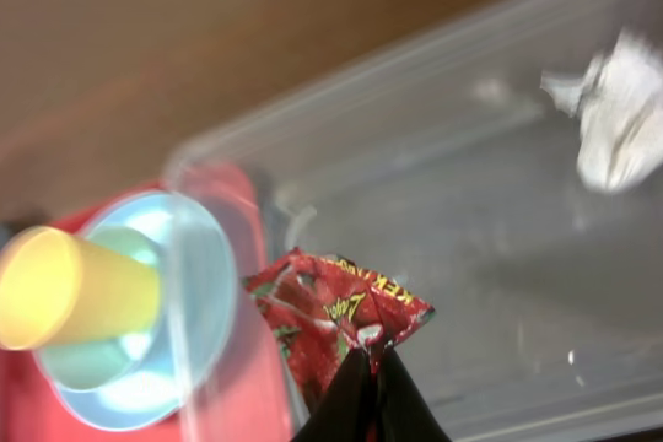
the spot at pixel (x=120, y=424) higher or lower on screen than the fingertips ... lower
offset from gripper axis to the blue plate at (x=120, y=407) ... 0.192 m to the left / 0.183 m down
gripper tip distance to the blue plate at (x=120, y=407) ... 0.300 m
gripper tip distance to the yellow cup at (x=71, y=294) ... 0.231 m
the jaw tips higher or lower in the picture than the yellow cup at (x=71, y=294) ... lower
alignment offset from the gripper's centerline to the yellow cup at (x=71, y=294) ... 0.182 m to the left / 0.068 m down
